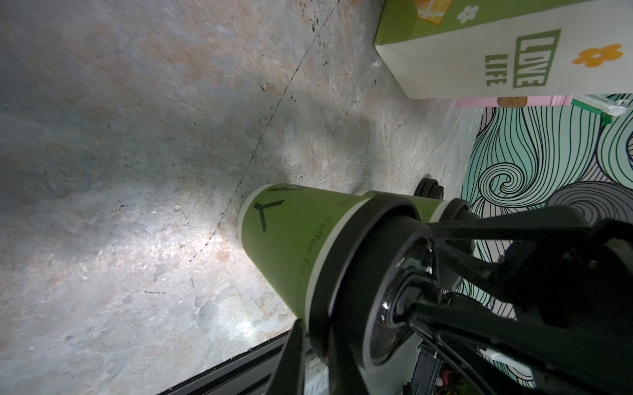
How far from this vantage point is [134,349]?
142mm

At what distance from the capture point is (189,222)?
0.484 feet

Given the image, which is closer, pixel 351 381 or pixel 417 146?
pixel 351 381

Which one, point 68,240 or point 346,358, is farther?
point 68,240

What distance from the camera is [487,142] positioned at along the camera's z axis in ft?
2.144

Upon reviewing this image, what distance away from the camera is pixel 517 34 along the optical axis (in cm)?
16.8

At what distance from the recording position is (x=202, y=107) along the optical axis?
13.7cm

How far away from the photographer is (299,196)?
135mm

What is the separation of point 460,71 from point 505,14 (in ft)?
0.193

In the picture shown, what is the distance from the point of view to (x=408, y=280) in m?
0.097

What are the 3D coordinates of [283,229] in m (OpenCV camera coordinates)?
(-0.015, 0.014, 0.120)

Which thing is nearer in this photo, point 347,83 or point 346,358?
point 346,358

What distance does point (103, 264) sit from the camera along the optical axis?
4.79 inches

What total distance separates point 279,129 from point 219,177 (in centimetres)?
5.9

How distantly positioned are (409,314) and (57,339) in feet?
0.593

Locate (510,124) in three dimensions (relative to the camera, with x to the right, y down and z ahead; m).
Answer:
(0.555, -0.207, 0.619)

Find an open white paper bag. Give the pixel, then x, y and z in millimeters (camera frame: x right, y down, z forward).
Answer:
(513,58), at (170, -114, 187)

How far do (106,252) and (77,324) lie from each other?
0.039m
